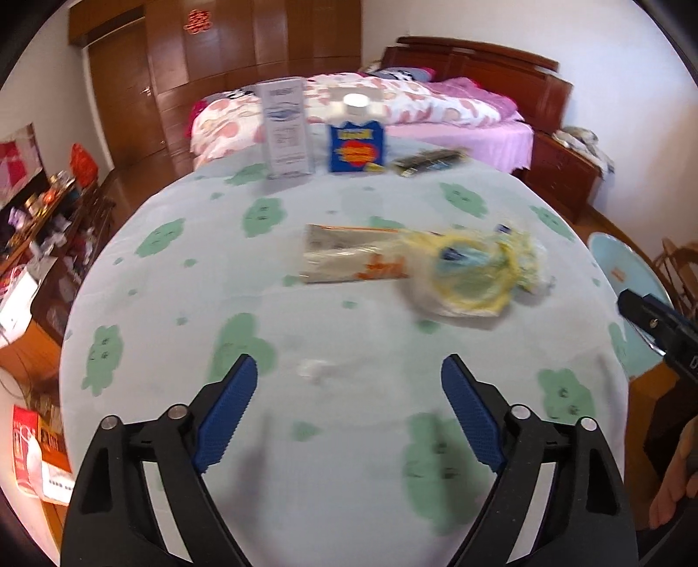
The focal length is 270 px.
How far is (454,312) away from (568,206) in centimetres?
192.3

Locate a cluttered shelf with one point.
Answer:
(47, 209)

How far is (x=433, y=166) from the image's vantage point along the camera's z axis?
32.4 cm

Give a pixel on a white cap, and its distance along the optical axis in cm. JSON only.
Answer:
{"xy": [356, 104], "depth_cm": 26.3}

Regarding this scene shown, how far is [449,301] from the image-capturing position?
0.173 meters

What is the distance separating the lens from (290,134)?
0.278 m

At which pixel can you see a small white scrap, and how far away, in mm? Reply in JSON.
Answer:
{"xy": [312, 369], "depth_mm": 152}

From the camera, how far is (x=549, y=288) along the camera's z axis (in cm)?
18.4

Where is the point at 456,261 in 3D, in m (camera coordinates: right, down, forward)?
(0.069, -0.016, 0.164)

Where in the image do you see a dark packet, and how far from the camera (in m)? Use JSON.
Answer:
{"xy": [430, 158], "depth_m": 0.321}

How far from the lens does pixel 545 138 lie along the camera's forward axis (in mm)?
1254

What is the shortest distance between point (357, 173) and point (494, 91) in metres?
2.098

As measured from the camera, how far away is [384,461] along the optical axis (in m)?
0.112

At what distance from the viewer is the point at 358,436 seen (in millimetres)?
123

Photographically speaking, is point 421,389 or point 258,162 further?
point 258,162

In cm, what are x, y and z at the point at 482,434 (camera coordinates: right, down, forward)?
(4.3, 4.7, 6.9)

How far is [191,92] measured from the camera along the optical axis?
202.0 cm

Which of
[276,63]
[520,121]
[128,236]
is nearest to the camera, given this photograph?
[128,236]

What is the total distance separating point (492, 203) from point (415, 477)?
284 mm

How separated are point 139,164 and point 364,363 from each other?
3.815 meters

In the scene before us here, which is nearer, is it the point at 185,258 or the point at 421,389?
the point at 421,389

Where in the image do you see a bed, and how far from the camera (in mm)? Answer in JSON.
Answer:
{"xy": [436, 109], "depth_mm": 995}

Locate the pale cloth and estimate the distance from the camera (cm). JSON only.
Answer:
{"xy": [183, 279], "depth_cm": 19.9}
